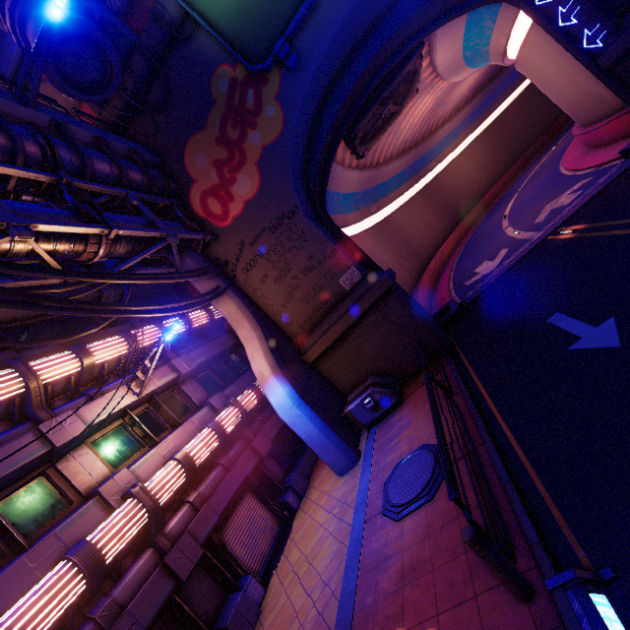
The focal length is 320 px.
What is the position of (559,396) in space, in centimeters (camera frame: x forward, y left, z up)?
(652, -507, -168)

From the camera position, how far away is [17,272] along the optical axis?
686 cm

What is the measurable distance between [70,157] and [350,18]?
11.5 metres

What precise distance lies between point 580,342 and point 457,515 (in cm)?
488

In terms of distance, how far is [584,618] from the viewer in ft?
11.4

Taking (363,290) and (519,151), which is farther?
(519,151)

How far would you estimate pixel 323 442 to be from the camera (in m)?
11.2

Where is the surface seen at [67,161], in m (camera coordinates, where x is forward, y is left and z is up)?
(9.88, 7.76, 4.80)

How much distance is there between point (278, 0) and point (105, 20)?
6824mm

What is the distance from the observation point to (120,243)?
408 inches

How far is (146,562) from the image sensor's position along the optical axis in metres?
8.00

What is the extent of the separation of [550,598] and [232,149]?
16159 mm

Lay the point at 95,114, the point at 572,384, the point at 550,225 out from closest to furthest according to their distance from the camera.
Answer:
the point at 572,384 < the point at 550,225 < the point at 95,114

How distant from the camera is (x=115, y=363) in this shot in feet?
36.8

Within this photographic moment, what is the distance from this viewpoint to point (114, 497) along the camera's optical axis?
321 inches

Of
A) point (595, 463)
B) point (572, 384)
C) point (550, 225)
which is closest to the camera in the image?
point (595, 463)

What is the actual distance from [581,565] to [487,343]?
305 inches

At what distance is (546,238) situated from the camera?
1448 centimetres

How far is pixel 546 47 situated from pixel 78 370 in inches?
1022

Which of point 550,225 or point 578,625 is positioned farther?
point 550,225

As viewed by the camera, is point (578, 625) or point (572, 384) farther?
point (572, 384)

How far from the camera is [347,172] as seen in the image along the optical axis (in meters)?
22.8

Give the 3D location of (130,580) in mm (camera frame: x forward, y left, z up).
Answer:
(7559, 4429, -6366)
